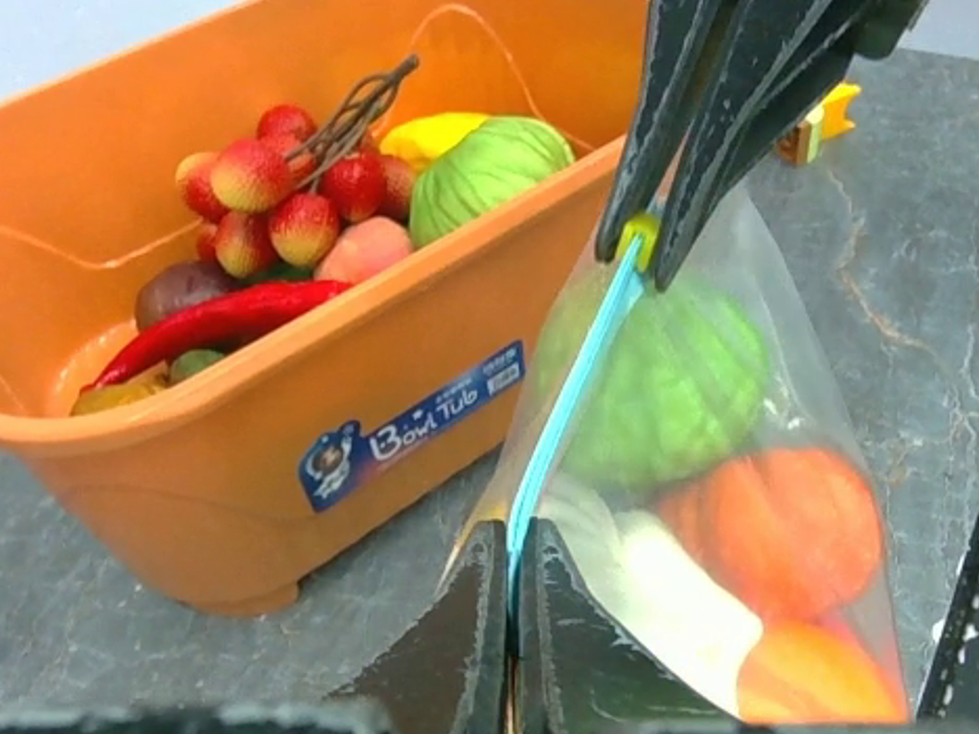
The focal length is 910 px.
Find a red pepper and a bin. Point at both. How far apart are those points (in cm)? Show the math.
Red pepper: pixel (237, 316), depth: about 47.3 cm
Bin: pixel (21, 218), depth: about 49.2 cm
Difference across the image: about 13.7 cm
Depth difference = 49.2 - 47.3 = 1.9 cm
Distance = sqrt(difference across the image^2 + depth difference^2) = sqrt(13.7^2 + 1.9^2) = 13.8 cm
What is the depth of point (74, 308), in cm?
53.0
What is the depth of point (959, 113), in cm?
66.3
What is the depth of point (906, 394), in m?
0.492
